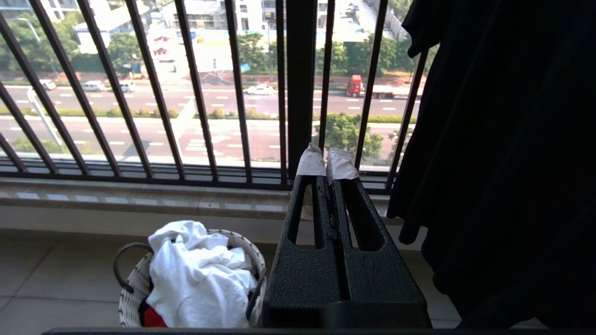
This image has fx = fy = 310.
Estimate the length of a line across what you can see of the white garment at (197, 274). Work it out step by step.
True size ≈ 28.0 cm
Endpoints: (150, 273), (252, 276)
Size in the image = sqrt((252 - 150)^2 + (276 - 273)^2) = 102 px
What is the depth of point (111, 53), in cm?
89.6
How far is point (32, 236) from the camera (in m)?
1.32
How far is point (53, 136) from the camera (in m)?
1.12
